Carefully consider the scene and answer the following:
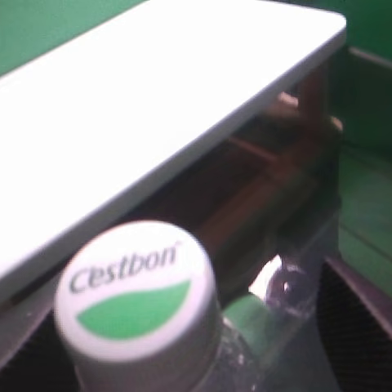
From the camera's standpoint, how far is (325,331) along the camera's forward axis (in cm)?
11.3

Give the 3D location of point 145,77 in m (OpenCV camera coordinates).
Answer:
(-0.042, -0.100, 0.335)

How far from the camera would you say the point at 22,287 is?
0.22m

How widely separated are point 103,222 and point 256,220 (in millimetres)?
142

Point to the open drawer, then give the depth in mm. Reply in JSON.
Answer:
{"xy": [268, 197], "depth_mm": 330}

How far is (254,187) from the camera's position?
33.1cm

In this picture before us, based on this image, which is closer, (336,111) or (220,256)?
(220,256)

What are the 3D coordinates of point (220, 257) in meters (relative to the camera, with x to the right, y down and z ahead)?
(0.019, 0.049, 0.323)

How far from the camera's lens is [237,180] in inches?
13.18

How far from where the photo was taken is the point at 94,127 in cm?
29.4

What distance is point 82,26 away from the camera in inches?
16.74

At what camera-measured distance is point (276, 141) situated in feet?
1.18

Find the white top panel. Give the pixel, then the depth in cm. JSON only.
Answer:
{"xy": [122, 122], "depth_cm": 28.9}

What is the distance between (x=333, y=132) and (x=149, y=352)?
32.9cm

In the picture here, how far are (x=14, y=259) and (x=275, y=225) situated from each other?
0.731 ft

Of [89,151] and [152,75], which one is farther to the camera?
[152,75]

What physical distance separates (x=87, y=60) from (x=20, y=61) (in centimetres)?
7.4

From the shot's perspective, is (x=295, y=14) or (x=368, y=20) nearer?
(x=295, y=14)

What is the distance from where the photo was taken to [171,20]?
16.31 inches
